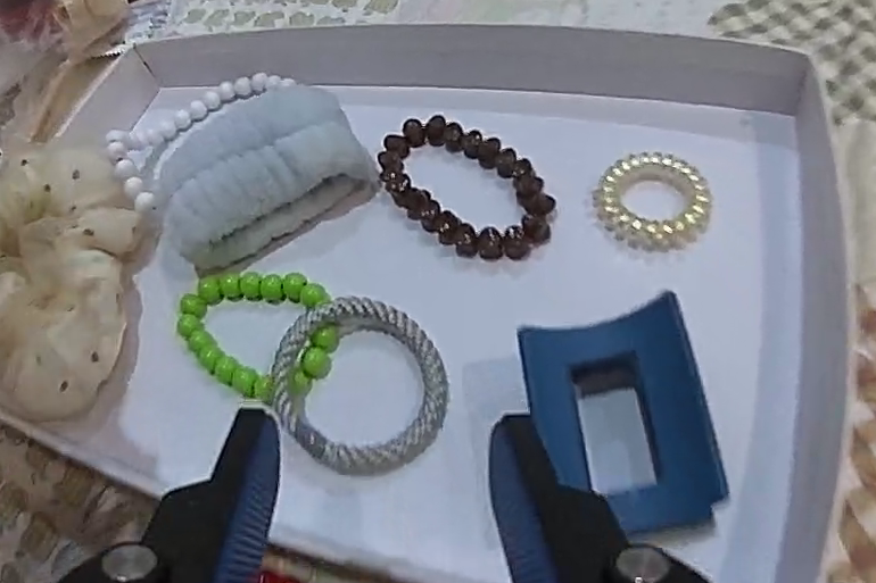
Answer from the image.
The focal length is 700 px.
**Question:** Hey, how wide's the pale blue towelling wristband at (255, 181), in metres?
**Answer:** 0.056 metres.

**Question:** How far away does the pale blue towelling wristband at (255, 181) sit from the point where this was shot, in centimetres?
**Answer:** 26.1 centimetres.

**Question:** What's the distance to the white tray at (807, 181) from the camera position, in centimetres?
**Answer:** 22.1 centimetres.

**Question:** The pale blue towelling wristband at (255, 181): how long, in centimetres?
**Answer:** 8.2 centimetres.

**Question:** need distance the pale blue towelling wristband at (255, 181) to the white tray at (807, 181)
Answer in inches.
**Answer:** 8.2 inches.

